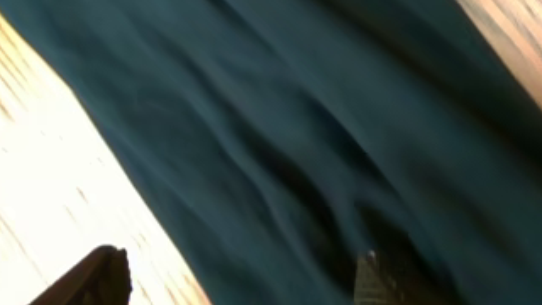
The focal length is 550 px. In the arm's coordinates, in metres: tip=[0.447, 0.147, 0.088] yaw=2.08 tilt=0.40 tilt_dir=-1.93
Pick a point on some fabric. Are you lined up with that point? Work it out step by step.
Fabric: pixel (322, 126)
Going straight down, the gripper lands at: (315, 145)
Error right in the image ~ 0.003 m
Error up in the image ~ 0.007 m
Image right, in the arm's axes = (cos(yaw), sin(yaw)) = (cos(2.08), sin(2.08)) = (-0.487, 0.873)
Image up, in the arm's axes = (-sin(yaw), cos(yaw)) = (-0.873, -0.487)
Move = error right * image right + error up * image up = 0.003 * (-0.487, 0.873) + 0.007 * (-0.873, -0.487) = (-0.008, -0.001) m
Goal = tip + move = (0.447, 0.147) + (-0.008, -0.001) = (0.439, 0.146) m
Distance to move = sqrt((-0.008)**2 + (-0.001)**2) = 0.008 m
Lined up (within 0.02 m)? 0.008 < 0.02, so yes
